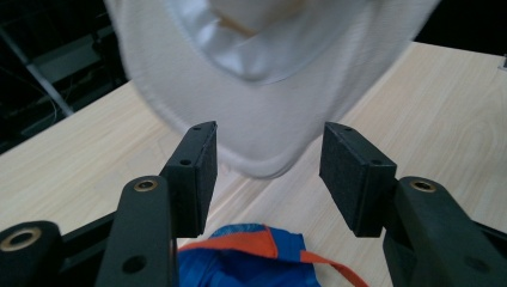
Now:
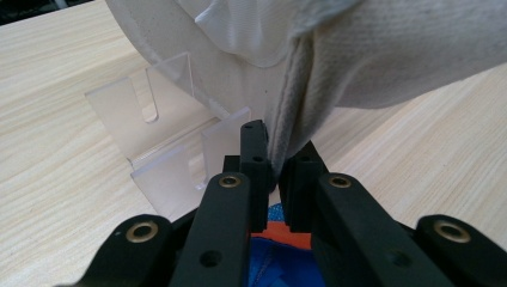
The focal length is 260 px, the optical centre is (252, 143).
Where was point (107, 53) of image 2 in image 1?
[101, 147]
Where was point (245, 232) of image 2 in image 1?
on the gripper
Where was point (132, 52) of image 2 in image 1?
[119, 142]
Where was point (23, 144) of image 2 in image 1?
hidden
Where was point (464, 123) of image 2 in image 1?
hidden
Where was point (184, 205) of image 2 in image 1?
hidden
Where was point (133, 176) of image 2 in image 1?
hidden
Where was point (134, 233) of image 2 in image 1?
on the gripper
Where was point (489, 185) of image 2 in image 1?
hidden
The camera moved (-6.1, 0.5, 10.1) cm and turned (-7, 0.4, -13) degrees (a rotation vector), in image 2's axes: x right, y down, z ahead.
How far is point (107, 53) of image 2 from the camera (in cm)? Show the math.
Same point in image 1: (101, 147)
Lens distortion: small
With the camera's turn undone = (101, 147) rotated by (7, -0.4, 13) degrees = (103, 80)
Parallax in y = 80 - 53 = 27 px
Pixels from centre = 80 - 143 = -63 px
Depth = (focal length * move down - pixels from centre * move ahead) / parallax = (260 * 0.5 - (-63) * 10.1) / 27 = (130 - (-636.3)) / 27 = 766.3 / 27 = 28.4 cm
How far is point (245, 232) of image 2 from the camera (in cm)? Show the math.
Same point in image 1: it moves with the camera, so can't triangulate
Depth: about 5.7 cm
